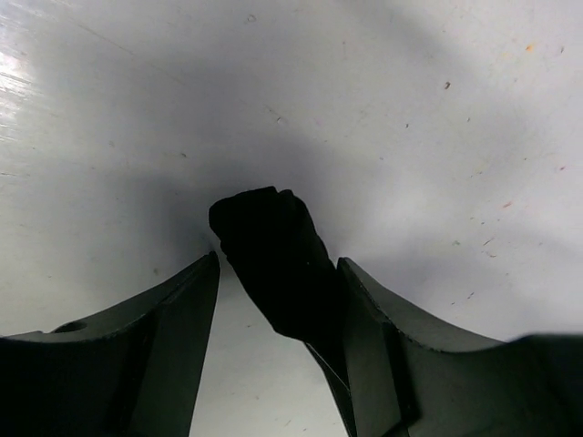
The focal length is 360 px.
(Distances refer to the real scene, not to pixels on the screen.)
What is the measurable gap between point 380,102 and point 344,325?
3.43 inches

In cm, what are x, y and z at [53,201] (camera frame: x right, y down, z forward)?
(-7.7, -0.6, 11.5)

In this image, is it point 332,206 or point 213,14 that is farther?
point 332,206

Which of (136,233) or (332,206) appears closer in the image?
(136,233)

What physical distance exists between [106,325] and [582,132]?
25.4 cm

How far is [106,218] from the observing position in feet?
0.409

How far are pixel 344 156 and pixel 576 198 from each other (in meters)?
0.196

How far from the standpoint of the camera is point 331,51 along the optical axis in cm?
12.3

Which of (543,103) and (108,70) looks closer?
(108,70)

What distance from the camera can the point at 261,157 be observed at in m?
0.135

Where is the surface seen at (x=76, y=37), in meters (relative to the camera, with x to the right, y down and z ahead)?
(-0.057, -0.049, 0.094)

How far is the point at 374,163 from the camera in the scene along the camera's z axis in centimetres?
15.7

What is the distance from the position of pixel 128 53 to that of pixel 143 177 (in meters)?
0.039

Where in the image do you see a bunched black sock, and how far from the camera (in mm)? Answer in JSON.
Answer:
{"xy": [271, 246], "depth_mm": 142}

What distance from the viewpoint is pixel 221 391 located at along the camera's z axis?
0.207 metres

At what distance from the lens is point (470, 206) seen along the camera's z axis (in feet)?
0.658

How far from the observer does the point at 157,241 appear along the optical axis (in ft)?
0.450

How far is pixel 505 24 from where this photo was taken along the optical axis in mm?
143
